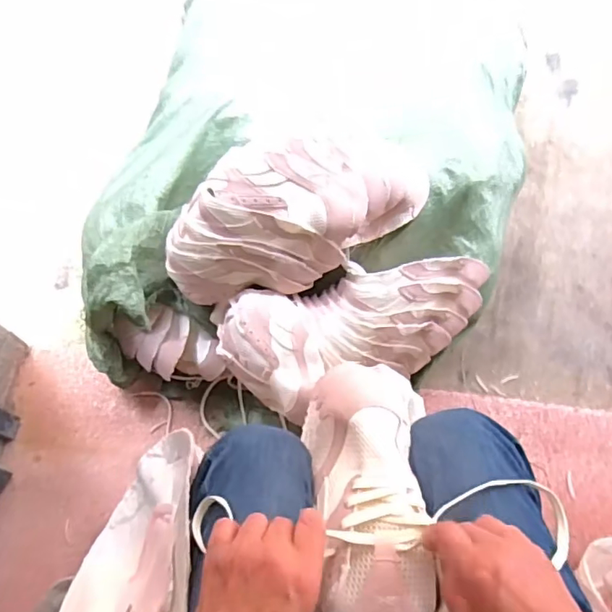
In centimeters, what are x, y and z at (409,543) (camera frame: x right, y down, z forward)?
(7.6, 17.5, 39.9)

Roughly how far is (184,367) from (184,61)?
0.575 m

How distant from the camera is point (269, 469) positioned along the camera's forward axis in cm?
44.9

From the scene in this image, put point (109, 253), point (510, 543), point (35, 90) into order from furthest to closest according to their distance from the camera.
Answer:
point (35, 90) > point (109, 253) > point (510, 543)

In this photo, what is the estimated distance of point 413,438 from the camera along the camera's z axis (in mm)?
489

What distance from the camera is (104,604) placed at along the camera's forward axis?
1.637 feet

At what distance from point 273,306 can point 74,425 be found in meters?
0.443

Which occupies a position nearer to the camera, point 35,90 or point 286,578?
point 286,578

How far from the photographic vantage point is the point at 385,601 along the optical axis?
38.2cm

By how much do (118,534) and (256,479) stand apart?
0.649 ft

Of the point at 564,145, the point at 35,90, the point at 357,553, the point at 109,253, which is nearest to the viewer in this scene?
the point at 357,553

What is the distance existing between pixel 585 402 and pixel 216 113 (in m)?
0.805

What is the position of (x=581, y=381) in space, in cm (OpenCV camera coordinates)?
(48.2, 13.2, 94.7)

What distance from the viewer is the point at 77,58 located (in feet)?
6.909

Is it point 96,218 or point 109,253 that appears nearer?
point 109,253

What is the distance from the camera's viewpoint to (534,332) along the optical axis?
0.998 metres

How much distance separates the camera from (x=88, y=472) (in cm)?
90.7

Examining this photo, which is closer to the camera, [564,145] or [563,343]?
[563,343]

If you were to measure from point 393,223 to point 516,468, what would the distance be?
419 mm

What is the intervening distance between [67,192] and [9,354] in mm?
1445

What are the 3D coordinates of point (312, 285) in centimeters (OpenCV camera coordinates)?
(1.0, -3.0, 79.6)

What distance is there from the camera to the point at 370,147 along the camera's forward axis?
0.842 metres

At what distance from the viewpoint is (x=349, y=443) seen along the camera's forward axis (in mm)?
447
